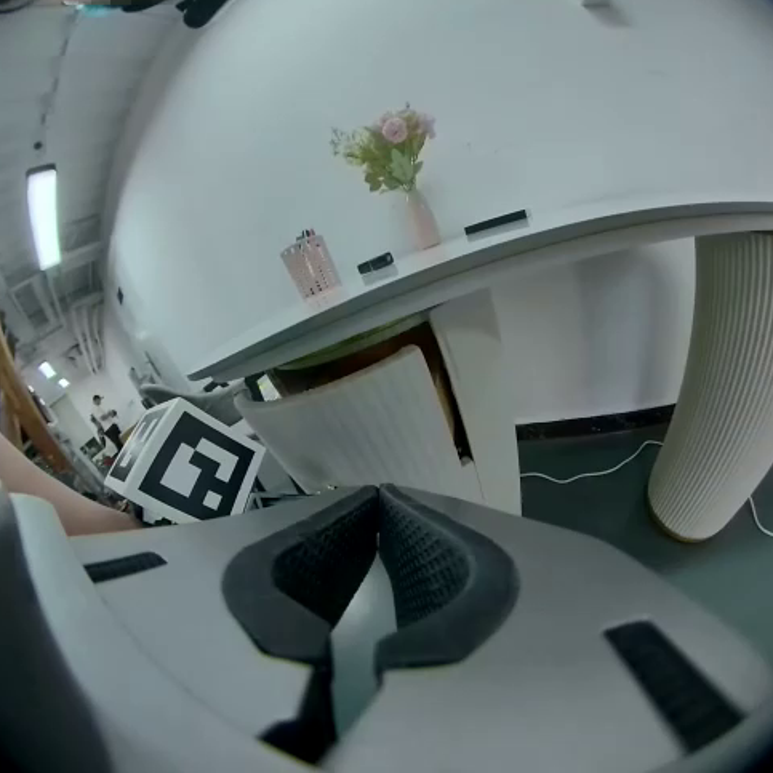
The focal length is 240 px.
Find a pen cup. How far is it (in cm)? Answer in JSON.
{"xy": [312, 263], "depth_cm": 42.0}
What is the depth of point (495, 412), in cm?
33.0
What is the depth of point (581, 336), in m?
0.599
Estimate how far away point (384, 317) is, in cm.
15.7
